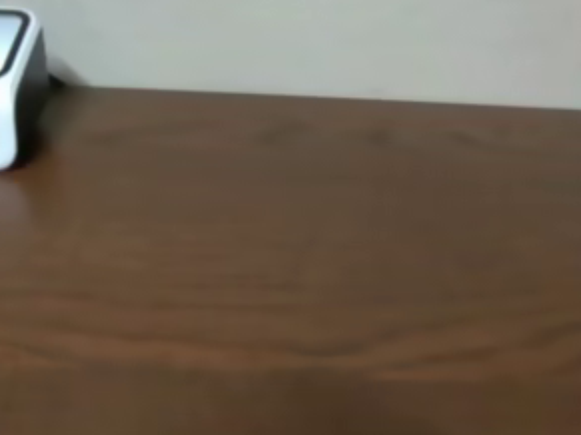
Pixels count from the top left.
Give the range difference of the surface at (x=348, y=2) relative to the surface at (x=28, y=162). Just about 7.4cm.
In the actual world, the surface at (x=498, y=56) is how far from the surface at (x=28, y=162)? Close to 41.1cm.
Report the depth value at the surface at (x=498, y=56). Roughly 58.3cm from the viewpoint.
How far away from the viewer does the surface at (x=128, y=350) sit? 33.3cm from the camera.
Please report the distance between the lens and the surface at (x=468, y=154). Close to 53.3cm.
Along the viewing direction, how far away is the surface at (x=330, y=274)? Its depth is about 39.4cm.
